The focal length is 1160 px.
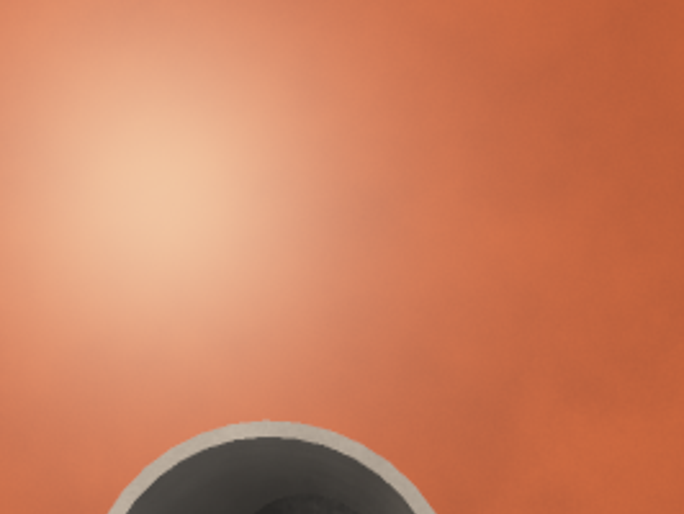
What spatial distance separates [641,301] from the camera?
1.093ft

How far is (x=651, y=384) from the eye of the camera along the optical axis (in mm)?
328

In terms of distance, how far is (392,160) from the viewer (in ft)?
1.128

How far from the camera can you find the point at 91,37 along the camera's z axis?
355 mm
